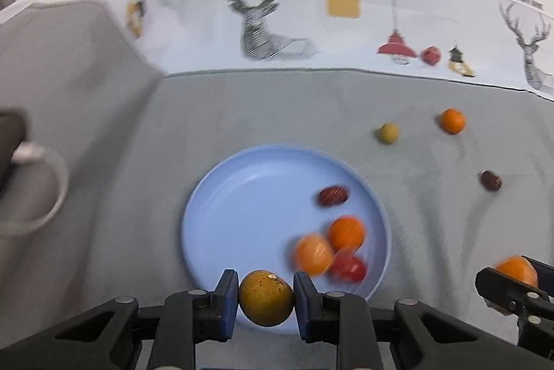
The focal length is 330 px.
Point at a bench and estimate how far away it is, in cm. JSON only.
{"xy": [98, 150], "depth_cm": 28.4}
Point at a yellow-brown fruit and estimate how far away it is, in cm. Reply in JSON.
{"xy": [266, 298], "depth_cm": 12.5}
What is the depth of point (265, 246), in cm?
31.9
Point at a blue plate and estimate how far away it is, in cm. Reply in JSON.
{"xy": [232, 208], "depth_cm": 33.8}
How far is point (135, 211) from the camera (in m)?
0.328
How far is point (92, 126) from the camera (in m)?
0.275
